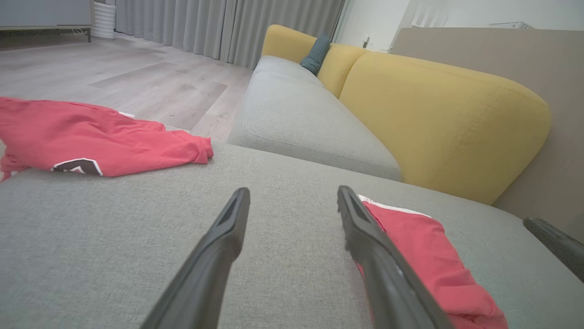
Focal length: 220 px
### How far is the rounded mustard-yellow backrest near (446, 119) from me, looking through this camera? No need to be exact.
26 inches

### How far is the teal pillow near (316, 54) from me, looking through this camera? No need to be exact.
89 inches

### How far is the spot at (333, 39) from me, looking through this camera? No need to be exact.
128 inches

